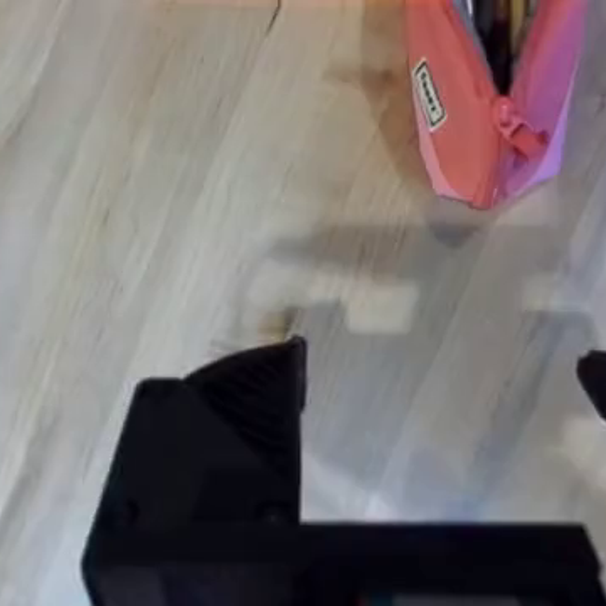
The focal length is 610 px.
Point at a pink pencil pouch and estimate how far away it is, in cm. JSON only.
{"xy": [492, 132], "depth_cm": 30.4}
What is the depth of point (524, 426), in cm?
38.0
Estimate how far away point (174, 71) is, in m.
0.407
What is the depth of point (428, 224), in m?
0.386
